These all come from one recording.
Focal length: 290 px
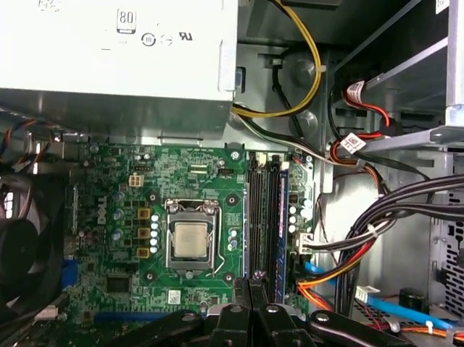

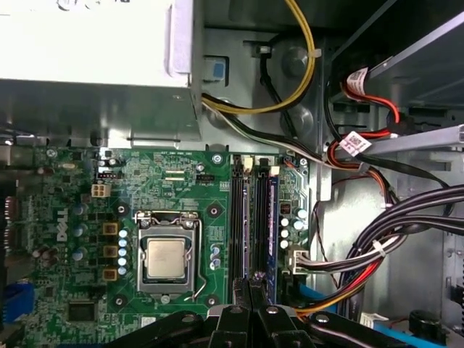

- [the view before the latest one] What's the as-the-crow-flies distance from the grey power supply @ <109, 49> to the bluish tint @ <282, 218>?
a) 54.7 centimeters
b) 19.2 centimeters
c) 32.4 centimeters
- b
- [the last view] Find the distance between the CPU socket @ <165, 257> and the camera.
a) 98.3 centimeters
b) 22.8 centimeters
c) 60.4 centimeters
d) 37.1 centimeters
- b
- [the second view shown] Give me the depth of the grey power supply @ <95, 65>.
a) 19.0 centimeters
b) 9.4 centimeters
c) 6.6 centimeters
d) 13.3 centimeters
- b
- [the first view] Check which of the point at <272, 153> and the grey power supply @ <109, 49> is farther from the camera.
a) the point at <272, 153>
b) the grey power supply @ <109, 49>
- a
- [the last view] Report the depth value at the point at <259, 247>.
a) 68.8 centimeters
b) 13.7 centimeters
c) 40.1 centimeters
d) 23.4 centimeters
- d
